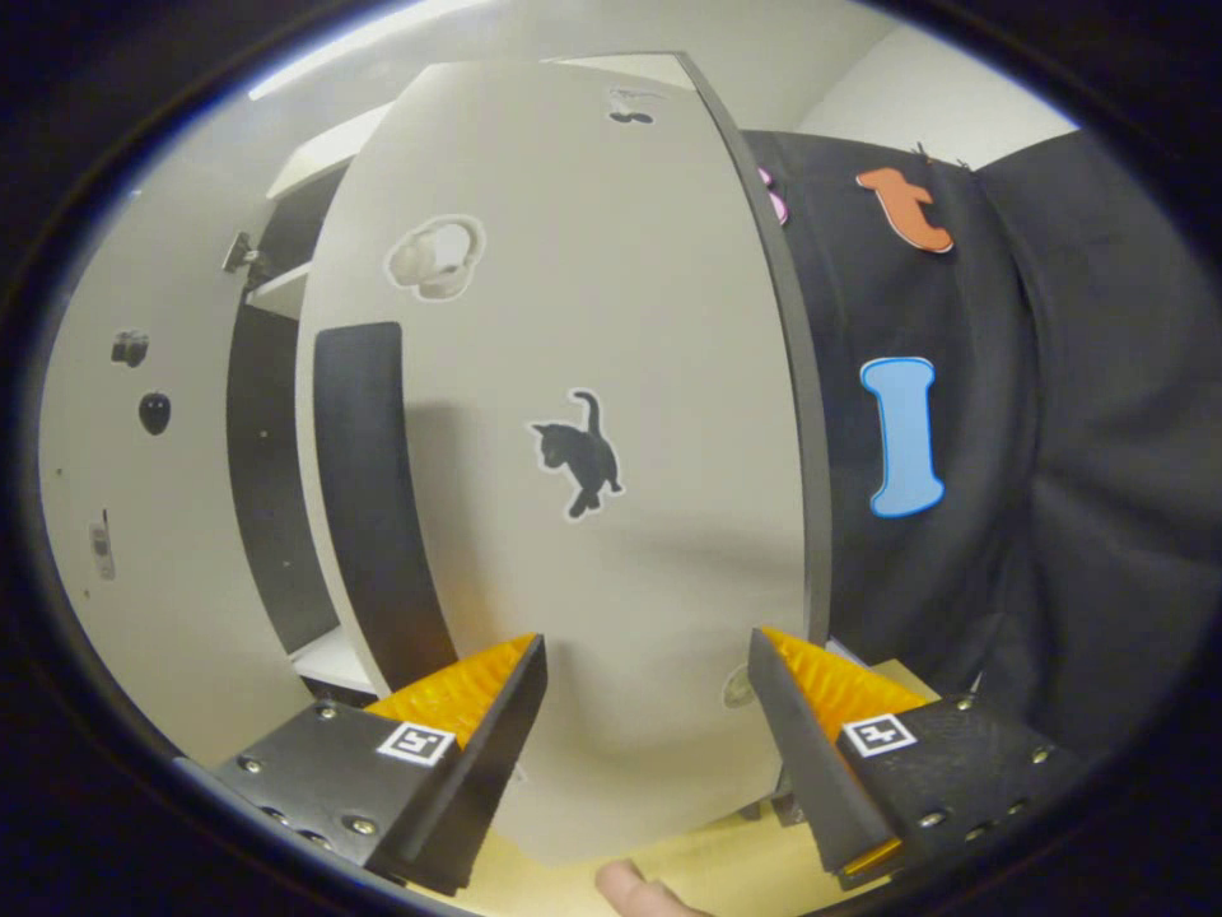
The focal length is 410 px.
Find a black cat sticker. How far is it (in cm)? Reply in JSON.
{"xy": [579, 452], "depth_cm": 17.3}
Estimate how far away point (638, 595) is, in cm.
18.4
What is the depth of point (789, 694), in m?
0.10
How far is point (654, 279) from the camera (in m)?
0.18
